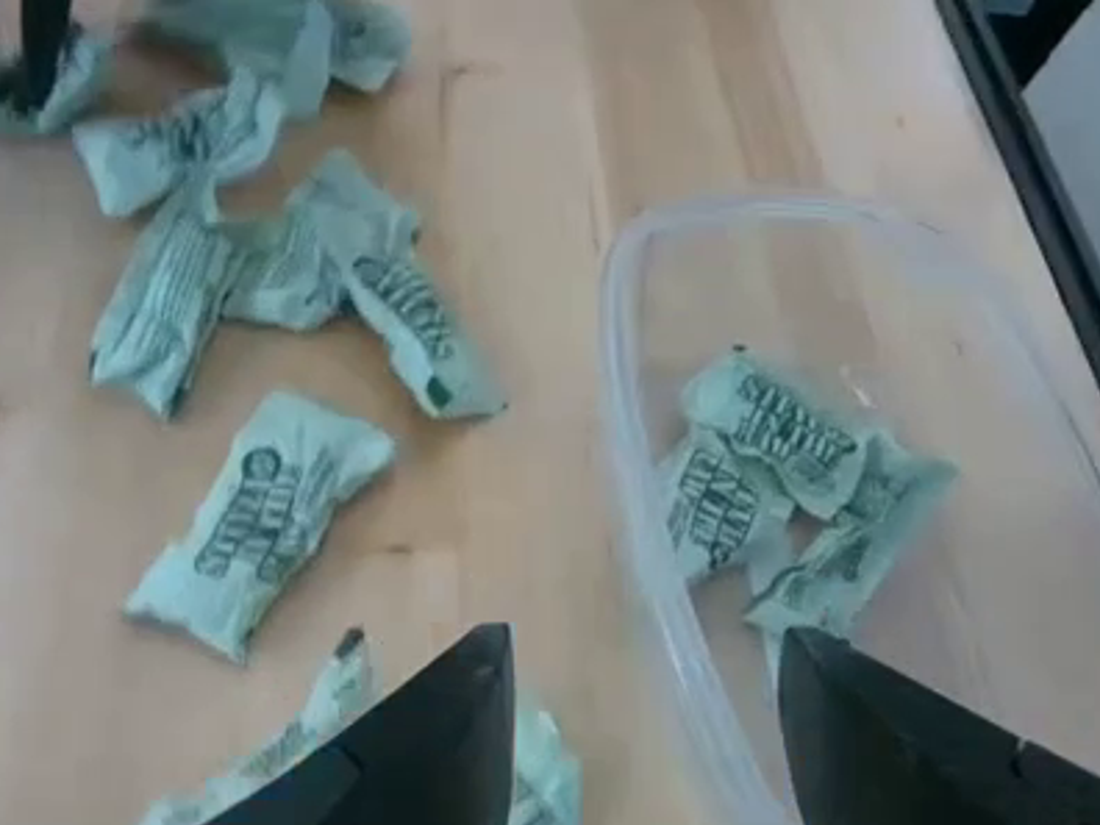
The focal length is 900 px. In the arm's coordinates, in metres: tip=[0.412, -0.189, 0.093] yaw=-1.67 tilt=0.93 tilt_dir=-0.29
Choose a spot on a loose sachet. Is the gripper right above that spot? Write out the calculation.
Loose sachet: at (540, 784)
Where the gripper would land: (531, 802)
Offset right in the image ≈ 0.001 m
Offset up in the image ≈ 0.003 m
Image right, in the arm's axes = (cos(yaw), sin(yaw)) = (cos(-1.67), sin(-1.67)) = (-0.099, -0.995)
Image up, in the arm's axes = (-sin(yaw), cos(yaw)) = (0.995, -0.099)
Move = offset right · image right + offset up · image up = 0.001 · (-0.099, -0.995) + 0.003 · (0.995, -0.099) = (0.003, -0.001) m
Target = tip + move = (0.412, -0.189) + (0.003, -0.001) = (0.415, -0.190) m
Distance to move = √(0.003² + (-0.001)²) = 0.003 m
Lined up (within 0.02 m)? 0.003 < 0.02, so yes
